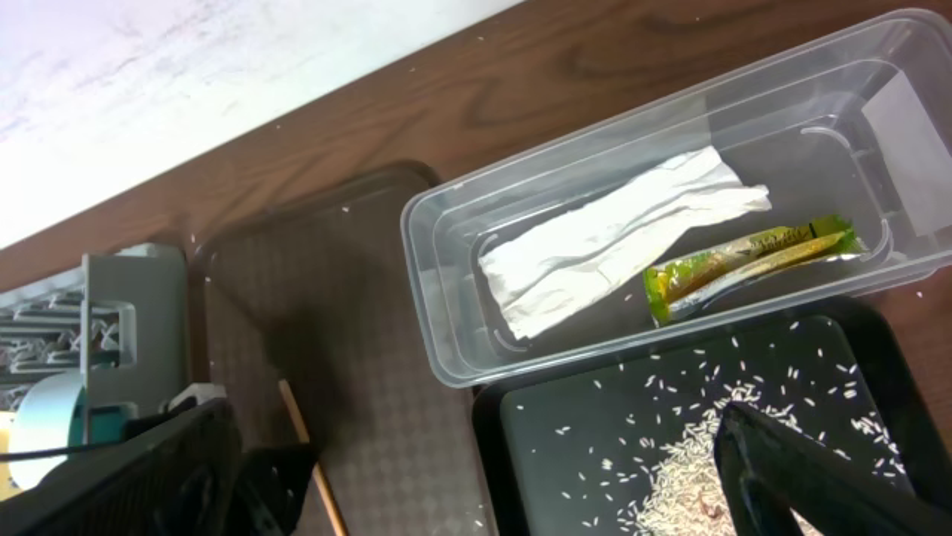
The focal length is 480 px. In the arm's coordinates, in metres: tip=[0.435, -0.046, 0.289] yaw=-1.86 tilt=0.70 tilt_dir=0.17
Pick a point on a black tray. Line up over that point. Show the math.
Black tray: pixel (537, 459)
Spot straight below the gripper: (607, 381)
Offset right in the image ~ -0.054 m
Offset up in the image ~ -0.060 m
Image right, in the arm's axes = (cos(yaw), sin(yaw)) = (cos(-1.86), sin(-1.86)) = (-0.285, -0.958)
Image up, in the arm's axes = (-sin(yaw), cos(yaw)) = (0.958, -0.285)
Move = offset right * image right + offset up * image up = -0.054 * (-0.285, -0.958) + (-0.060) * (0.958, -0.285) = (-0.042, 0.069) m
New position = tip + move = (0.435, -0.046) + (-0.042, 0.069) = (0.393, 0.023) m
Distance to move = sqrt((-0.042)**2 + 0.069**2) = 0.081 m
Already lined up (within 0.02 m)? 0.081 >= 0.02, so no
